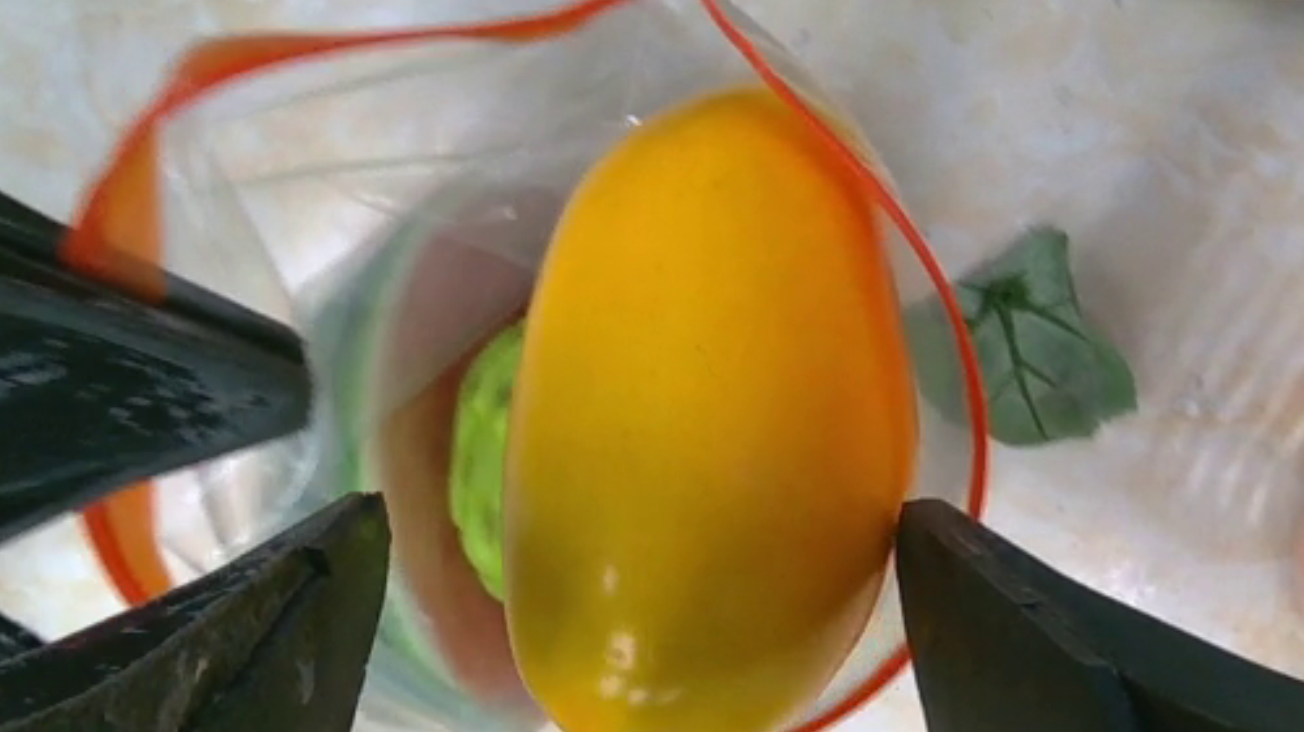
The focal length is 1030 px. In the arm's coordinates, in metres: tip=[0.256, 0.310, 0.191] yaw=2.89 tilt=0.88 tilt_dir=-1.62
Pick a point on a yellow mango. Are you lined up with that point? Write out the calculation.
Yellow mango: at (709, 432)
Where the gripper would land, going straight down: (643, 513)
Offset right in the image ≈ 0.012 m
Offset up in the image ≈ 0.013 m
Image right, in the arm's axes = (cos(yaw), sin(yaw)) = (cos(2.89), sin(2.89)) = (-0.969, 0.249)
Image up, in the arm's axes = (-sin(yaw), cos(yaw)) = (-0.249, -0.969)
Move = offset right × image right + offset up × image up = 0.012 × (-0.969, 0.249) + 0.013 × (-0.249, -0.969) = (-0.015, -0.010) m
Target = tip + move = (0.256, 0.310) + (-0.015, -0.010) = (0.241, 0.300) m
Distance to move = √((-0.015)² + (-0.010)²) = 0.018 m
Lined up (within 0.02 m)? 0.018 < 0.02, so yes
